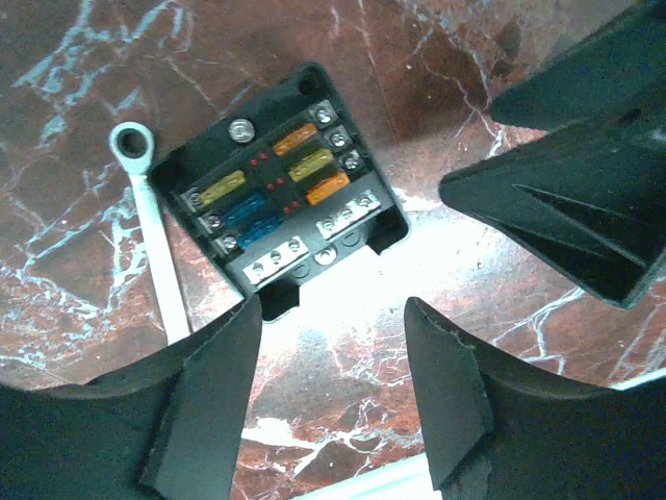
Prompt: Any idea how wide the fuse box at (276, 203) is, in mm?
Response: 85 mm.

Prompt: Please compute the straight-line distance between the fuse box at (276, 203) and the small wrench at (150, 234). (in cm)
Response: 6.8 cm.

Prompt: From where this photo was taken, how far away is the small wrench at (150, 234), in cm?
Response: 19.9 cm.

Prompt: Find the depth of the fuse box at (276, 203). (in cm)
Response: 18.1 cm.

